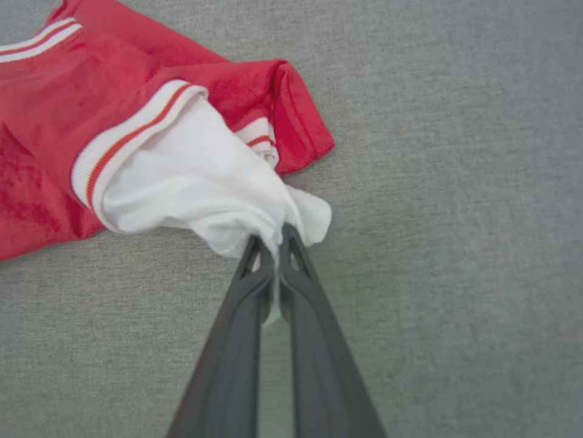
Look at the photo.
**Question:** How much farther than pixel (149, 170) is pixel (432, 131) from the camera?
**Answer:** 0.038 m

**Question:** Verify: pixel (369, 51) has smaller depth from the camera than pixel (443, 270). Answer yes or no.
**Answer:** no

**Question:** What's the extra depth of pixel (333, 149) beyond pixel (138, 110)?
**Answer:** 0.033 m

**Question:** Let me know the depth of pixel (94, 327).
**Answer:** 0.140 m

**Question:** Distance from pixel (333, 149) to pixel (94, 327)?
**Answer:** 0.148 m

**Question:** how far pixel (138, 110) from pixel (149, 170)
**Answer:** 0.027 m

